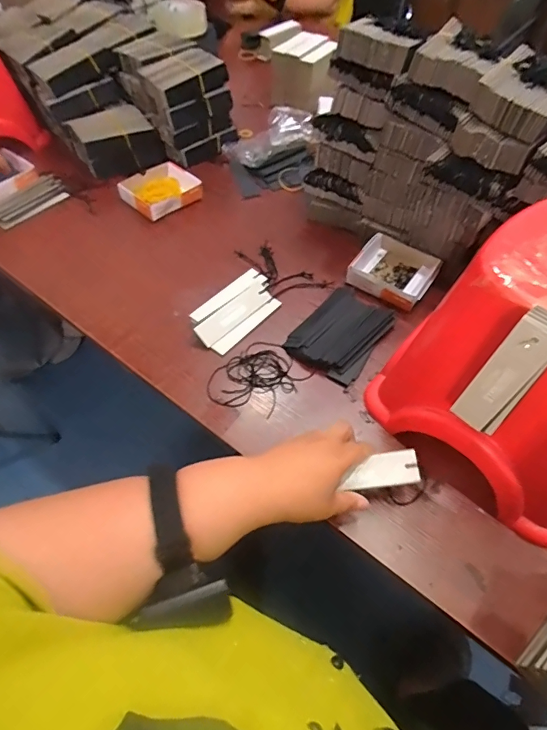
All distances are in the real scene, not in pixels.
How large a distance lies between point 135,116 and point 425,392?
75.2 centimetres

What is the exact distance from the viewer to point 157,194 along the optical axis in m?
0.789

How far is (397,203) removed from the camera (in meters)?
0.686

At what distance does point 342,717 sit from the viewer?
0.298 m

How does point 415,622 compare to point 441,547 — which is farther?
point 415,622

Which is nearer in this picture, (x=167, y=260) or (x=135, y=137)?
(x=167, y=260)

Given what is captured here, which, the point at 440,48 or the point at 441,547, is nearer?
the point at 441,547

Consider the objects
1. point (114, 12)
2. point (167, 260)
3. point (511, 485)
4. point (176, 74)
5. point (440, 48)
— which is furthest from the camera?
point (114, 12)

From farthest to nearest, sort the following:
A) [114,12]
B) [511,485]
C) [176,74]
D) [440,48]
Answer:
1. [114,12]
2. [176,74]
3. [440,48]
4. [511,485]

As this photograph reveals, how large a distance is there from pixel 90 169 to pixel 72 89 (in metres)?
0.134

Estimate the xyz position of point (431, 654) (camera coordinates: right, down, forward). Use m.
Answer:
(0.340, 0.624, 0.943)

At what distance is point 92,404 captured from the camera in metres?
1.362

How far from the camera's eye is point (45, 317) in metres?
1.201

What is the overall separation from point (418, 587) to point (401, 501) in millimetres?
84

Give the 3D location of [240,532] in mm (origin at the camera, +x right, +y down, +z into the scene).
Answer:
(-28, 142, 371)

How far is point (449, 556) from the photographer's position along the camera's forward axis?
1.478 ft

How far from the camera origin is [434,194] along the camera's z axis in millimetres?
628

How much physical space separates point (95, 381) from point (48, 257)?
748 millimetres

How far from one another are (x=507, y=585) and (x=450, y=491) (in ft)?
0.335

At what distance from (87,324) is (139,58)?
0.567 m

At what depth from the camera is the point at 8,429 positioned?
113.2 cm

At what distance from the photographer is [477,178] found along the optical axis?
1.894 feet

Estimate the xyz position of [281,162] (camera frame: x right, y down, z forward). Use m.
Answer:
(0.014, -0.390, 0.867)
